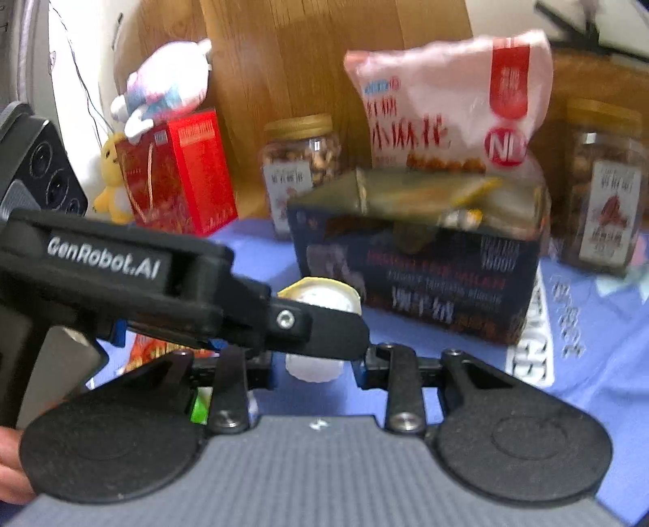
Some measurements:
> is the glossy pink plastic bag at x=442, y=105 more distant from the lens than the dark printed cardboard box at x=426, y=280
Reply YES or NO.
YES.
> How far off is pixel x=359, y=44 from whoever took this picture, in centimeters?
30.9 cm.
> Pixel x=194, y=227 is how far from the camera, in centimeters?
43.7 cm.
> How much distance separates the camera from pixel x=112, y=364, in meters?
0.208 m.
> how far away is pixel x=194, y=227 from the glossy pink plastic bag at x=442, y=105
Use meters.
0.377 m.
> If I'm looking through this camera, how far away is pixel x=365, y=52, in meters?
0.312 m.
